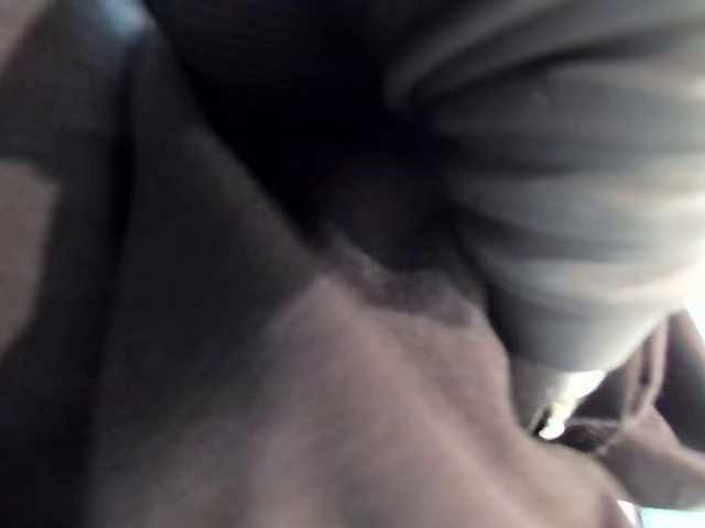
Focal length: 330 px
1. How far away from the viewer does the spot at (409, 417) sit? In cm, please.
8.0 centimetres, roughly.
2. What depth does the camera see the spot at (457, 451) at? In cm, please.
It's about 7.9 centimetres away.
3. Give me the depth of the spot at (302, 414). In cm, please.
I'd estimate 8.2 centimetres.
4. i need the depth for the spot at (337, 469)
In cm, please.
Around 7.4 centimetres.
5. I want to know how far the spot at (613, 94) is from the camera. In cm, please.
It's 8.3 centimetres away.
